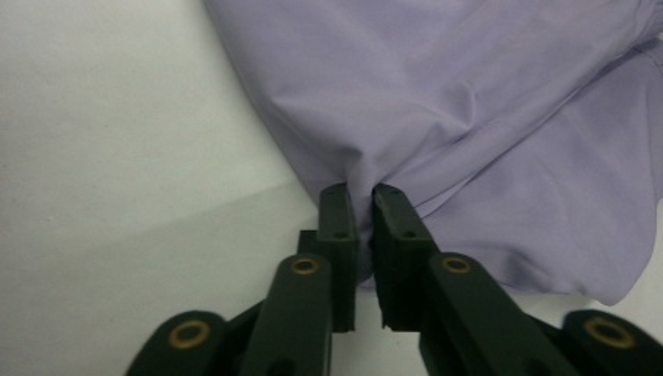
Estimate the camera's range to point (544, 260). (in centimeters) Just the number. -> 11.3
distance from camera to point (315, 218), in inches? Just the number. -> 4.3
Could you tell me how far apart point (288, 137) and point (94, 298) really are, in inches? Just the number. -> 2.6
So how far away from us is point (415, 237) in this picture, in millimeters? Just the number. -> 74
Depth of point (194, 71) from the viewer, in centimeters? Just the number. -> 11.4
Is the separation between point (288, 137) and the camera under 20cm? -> Yep
